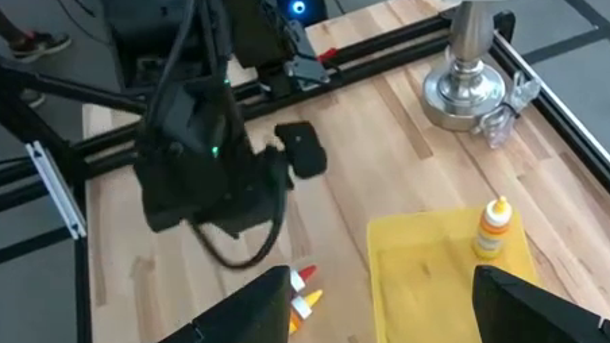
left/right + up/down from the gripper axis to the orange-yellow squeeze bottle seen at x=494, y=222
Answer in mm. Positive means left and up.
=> (-155, -129)
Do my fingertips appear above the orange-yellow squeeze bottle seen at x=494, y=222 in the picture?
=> no
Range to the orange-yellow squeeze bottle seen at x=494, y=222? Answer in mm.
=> 502
